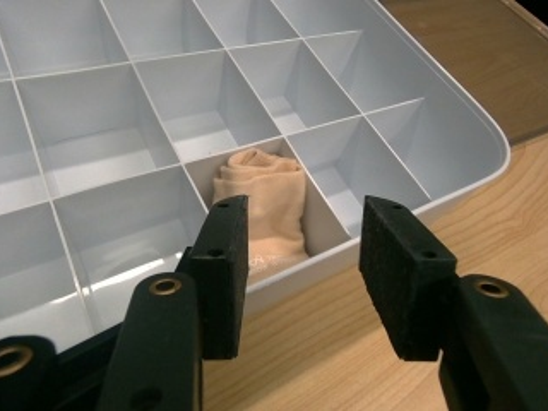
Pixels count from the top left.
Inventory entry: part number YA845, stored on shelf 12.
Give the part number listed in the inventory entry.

The part number is YA845.

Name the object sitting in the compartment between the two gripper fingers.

a folded peach cloth

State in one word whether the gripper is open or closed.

Open

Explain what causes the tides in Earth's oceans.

Tides are caused mainly by the gravitational pull of the Moon, with a smaller effect from the Sun.

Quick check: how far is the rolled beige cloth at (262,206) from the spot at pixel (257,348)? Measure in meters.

0.079

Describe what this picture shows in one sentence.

A black two-fingered gripper is positioned over a pale divided tray on a wooden surface, with a folded peach cloth in one of the tray's compartments.

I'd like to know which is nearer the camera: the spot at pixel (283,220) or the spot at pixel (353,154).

spot at pixel (283,220)

